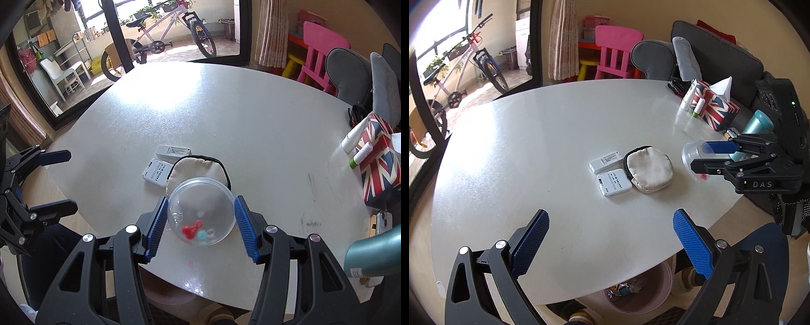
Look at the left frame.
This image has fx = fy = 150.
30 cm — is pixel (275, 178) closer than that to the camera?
yes

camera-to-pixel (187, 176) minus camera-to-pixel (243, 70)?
-18.5 cm

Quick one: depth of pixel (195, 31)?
108.4 cm

